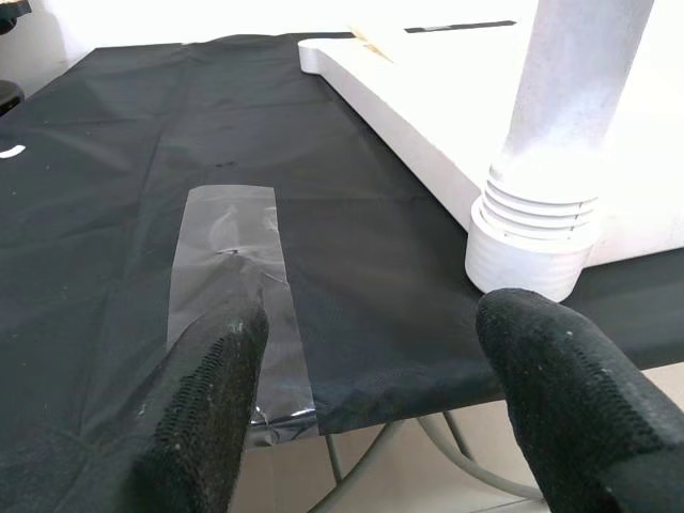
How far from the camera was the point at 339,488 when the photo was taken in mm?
706

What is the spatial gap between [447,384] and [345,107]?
13.75 inches

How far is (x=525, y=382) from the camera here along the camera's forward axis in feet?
0.27

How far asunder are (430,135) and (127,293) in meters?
0.22

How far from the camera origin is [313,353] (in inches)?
7.78

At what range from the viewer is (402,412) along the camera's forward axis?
187 millimetres

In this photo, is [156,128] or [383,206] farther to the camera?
[156,128]

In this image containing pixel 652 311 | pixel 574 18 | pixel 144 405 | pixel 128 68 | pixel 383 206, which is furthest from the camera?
pixel 128 68

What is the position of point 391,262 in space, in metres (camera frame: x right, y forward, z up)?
(0.028, 0.248, -0.004)

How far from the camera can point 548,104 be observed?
161mm

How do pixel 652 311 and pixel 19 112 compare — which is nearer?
pixel 652 311

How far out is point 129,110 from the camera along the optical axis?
46.4 cm

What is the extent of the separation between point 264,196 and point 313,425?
0.18 m

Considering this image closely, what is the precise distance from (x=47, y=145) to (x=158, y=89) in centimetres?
17.2

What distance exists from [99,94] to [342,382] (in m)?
0.50

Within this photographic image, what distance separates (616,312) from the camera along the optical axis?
0.21 metres

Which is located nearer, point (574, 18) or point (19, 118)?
point (574, 18)

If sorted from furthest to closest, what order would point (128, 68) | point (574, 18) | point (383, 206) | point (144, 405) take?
point (128, 68)
point (383, 206)
point (574, 18)
point (144, 405)

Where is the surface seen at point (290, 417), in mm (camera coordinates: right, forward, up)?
(-22, 179, -67)

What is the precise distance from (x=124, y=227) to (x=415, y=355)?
0.672ft

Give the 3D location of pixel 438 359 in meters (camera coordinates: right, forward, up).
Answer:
(0.043, 0.191, -0.046)

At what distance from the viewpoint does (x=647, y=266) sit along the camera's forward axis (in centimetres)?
23.3

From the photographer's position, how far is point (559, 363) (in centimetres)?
7.3
